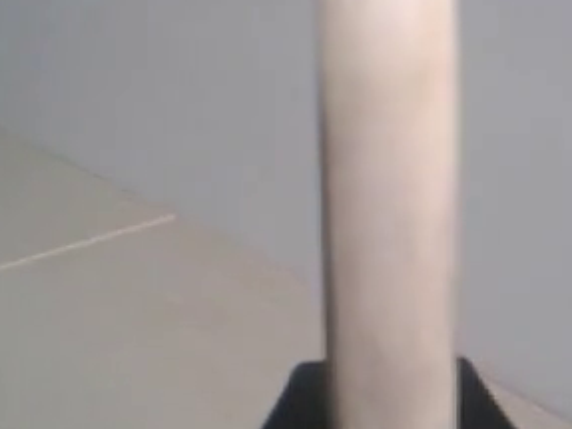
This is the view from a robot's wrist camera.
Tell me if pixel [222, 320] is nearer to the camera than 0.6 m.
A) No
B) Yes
A
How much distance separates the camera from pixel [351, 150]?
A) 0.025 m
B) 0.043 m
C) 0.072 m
C
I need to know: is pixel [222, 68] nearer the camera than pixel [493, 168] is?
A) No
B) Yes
A
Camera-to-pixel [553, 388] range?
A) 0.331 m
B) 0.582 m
B
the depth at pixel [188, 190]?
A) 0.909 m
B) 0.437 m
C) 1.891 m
A
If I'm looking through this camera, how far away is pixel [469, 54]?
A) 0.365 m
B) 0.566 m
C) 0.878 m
B
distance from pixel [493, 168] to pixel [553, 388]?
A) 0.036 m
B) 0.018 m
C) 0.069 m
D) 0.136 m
D
